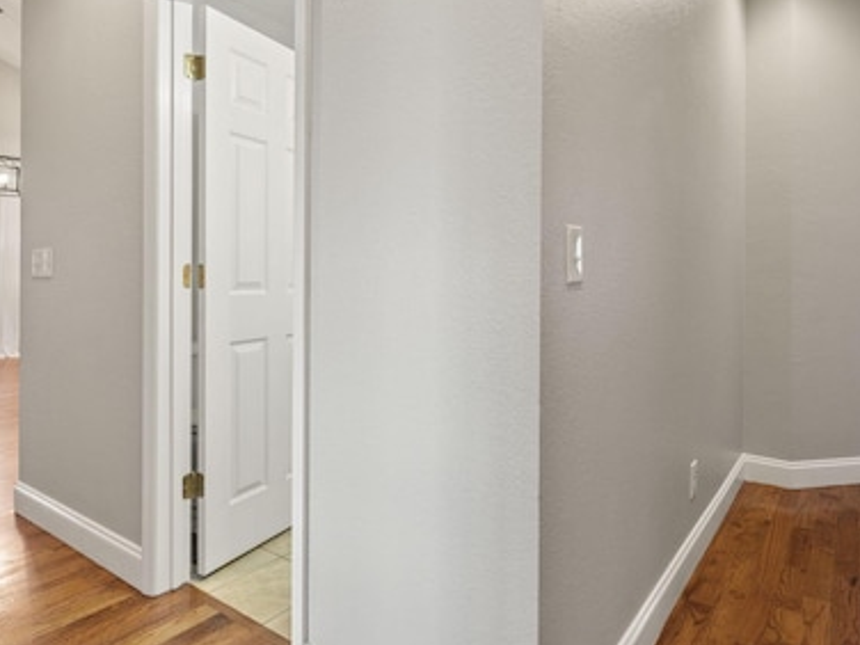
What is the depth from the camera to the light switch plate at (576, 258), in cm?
130.7
